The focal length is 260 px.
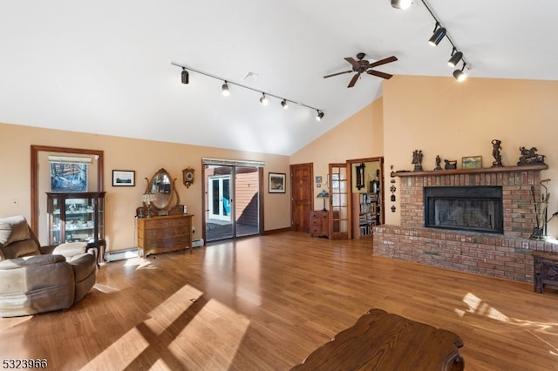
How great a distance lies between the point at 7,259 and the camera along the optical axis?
3.01 metres

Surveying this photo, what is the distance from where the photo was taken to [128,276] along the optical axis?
418 cm

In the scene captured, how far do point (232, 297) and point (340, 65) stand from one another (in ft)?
13.9

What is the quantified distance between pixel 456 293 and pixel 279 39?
423cm

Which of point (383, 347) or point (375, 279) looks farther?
point (375, 279)

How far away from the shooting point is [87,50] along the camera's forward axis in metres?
3.32

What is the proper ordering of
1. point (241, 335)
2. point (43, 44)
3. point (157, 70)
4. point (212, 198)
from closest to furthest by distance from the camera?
point (241, 335), point (43, 44), point (157, 70), point (212, 198)

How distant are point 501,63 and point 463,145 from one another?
1.40 metres

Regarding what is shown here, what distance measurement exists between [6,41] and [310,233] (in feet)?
22.1

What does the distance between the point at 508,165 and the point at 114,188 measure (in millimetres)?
6994

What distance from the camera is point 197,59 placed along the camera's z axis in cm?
386

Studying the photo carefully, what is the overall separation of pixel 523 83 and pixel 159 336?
594cm

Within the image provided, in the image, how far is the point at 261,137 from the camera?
6.86m

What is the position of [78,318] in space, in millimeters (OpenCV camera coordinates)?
(-2151, 1423, 2818)

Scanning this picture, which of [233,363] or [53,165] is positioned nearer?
[233,363]

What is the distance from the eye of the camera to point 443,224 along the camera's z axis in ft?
16.3

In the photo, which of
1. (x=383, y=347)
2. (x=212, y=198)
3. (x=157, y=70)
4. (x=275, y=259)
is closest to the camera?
(x=383, y=347)

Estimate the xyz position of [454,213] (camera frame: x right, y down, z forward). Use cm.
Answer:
(325, 52, 487)

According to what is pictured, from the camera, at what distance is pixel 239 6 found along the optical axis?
3.18 m

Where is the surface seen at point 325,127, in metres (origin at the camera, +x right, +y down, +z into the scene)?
(1.30, -1.62, 7.35)

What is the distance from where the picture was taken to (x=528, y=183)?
13.1ft

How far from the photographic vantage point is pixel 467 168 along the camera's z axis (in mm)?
4531
